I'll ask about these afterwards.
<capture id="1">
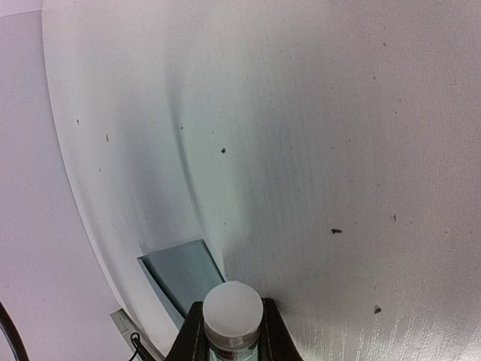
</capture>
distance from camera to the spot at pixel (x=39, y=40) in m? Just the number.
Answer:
0.396
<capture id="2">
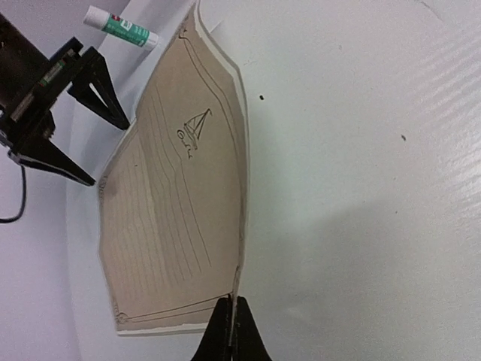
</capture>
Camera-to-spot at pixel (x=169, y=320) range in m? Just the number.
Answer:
0.158
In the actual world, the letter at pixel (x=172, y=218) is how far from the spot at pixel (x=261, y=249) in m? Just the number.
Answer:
0.073
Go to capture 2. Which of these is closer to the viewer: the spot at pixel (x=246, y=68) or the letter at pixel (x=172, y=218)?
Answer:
spot at pixel (x=246, y=68)
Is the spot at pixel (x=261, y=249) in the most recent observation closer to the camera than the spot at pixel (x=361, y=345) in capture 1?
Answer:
no
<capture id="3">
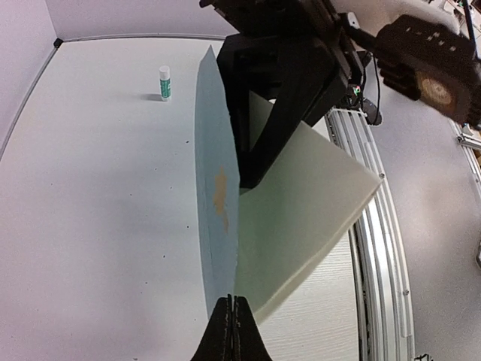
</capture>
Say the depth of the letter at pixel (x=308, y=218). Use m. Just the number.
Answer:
0.106
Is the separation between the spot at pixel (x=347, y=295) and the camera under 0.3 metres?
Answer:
no
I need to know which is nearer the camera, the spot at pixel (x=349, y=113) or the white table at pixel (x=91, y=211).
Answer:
white table at pixel (x=91, y=211)
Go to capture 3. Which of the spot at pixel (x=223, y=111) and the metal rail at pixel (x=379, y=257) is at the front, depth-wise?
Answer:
spot at pixel (x=223, y=111)
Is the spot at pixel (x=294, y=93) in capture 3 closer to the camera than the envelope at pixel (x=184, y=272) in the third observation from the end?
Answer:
yes
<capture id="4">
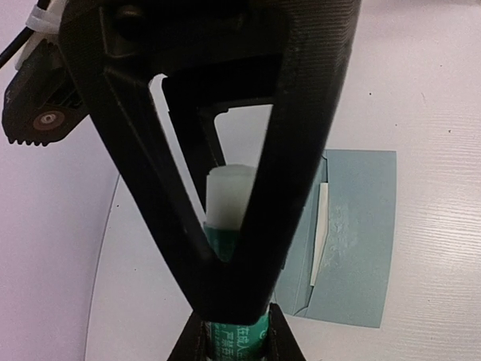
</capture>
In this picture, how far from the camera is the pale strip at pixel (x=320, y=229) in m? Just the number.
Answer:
0.329
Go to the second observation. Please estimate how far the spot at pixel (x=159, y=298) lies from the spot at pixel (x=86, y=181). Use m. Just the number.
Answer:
0.115
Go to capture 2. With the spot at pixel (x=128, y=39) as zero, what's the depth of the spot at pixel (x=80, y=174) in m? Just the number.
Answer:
-0.031
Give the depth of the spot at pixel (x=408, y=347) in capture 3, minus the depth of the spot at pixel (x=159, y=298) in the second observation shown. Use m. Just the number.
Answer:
0.149
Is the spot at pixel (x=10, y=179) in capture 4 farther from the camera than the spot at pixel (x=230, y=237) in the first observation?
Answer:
yes
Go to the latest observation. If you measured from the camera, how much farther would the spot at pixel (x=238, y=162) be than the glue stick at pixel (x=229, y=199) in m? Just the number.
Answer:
0.347
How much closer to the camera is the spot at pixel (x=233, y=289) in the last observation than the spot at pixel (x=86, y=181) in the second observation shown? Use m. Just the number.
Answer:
0.133
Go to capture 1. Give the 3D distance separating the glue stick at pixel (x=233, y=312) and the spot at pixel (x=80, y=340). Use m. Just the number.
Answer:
0.652
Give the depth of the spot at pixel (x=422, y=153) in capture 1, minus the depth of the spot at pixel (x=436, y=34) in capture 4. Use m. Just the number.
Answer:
-0.271
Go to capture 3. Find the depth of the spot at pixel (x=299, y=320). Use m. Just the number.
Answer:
0.346
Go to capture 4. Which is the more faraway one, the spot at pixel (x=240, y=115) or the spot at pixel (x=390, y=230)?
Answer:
spot at pixel (x=240, y=115)
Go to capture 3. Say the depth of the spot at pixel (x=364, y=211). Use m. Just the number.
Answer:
0.436
